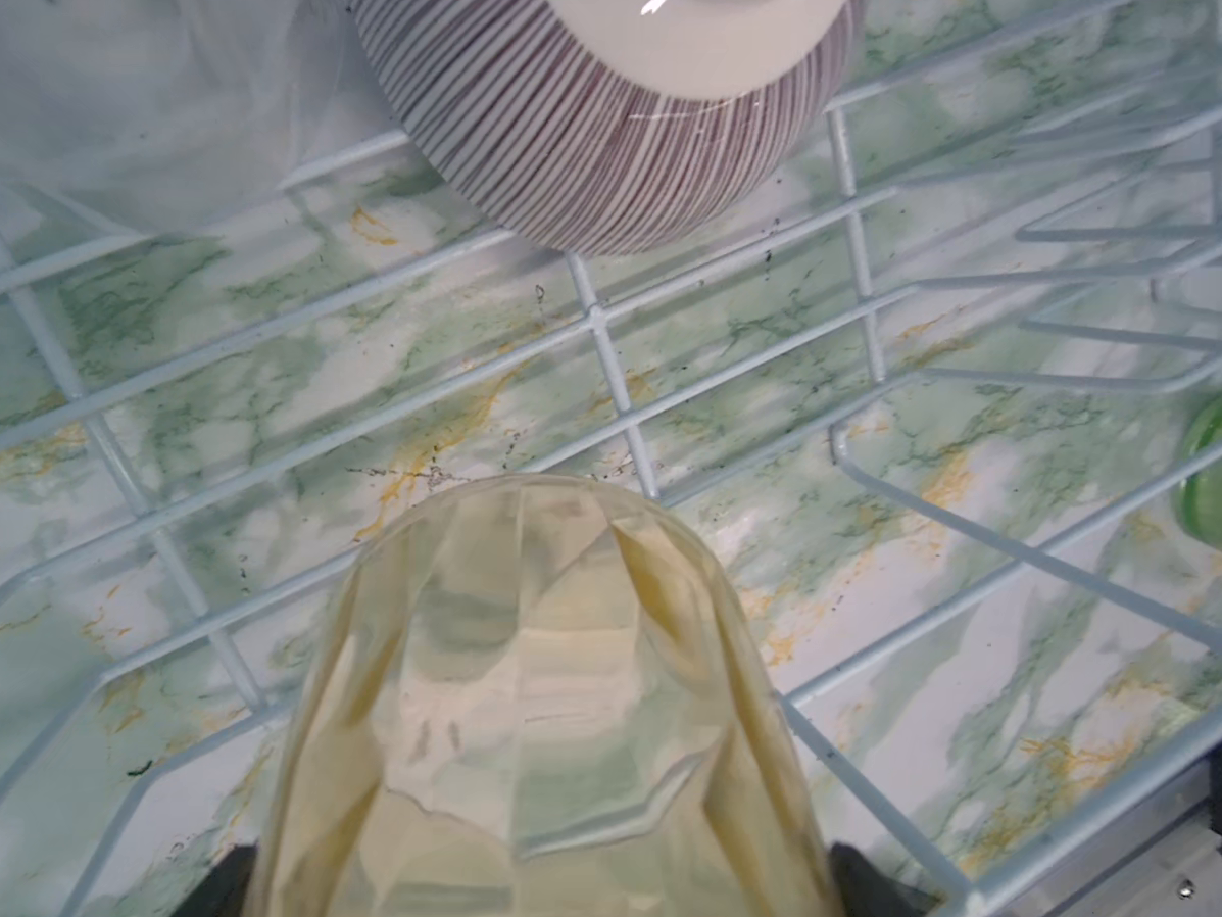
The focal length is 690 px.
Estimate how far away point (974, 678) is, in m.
0.275
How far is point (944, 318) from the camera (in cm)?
23.4
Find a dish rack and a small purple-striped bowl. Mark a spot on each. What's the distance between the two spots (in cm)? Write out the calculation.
Dish rack: at (1106, 202), depth ≈ 24.5 cm
Small purple-striped bowl: at (602, 163), depth ≈ 12.9 cm
Difference in the image plane ≈ 19.3 cm
Depth difference = 24.5 − 12.9 = 11.6 cm
Straight-line distance = √(difference in the image plane² + depth difference²) = √(19.3² + 11.6²) = 22.5 cm
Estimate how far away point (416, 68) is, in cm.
12.9
